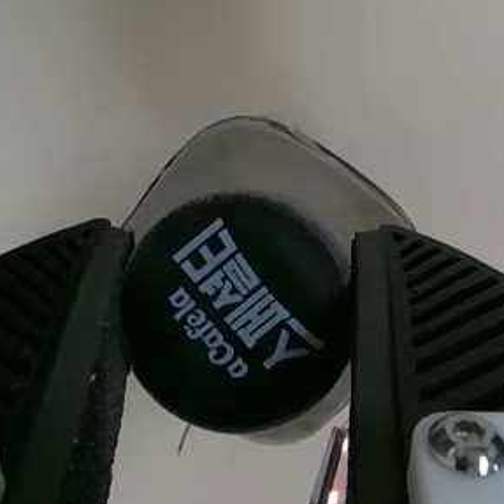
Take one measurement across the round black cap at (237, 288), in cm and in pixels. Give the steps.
True size ≈ 4.1 cm
Opposite edges: (237, 195), (237, 431)
Size in the image = 431 − 195 = 236 px
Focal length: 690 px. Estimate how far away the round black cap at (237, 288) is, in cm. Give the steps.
Distance = focal length × true size ÷ size in the image = 690 × 4.1 ÷ 236 = 12.0 cm
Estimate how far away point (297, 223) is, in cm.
11.3
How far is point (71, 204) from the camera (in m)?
0.288
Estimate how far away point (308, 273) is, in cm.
11.4
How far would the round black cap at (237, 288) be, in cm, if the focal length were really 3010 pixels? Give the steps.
Distance = focal length × true size ÷ size in the image = 3010 × 4.1 ÷ 236 = 52.3 cm
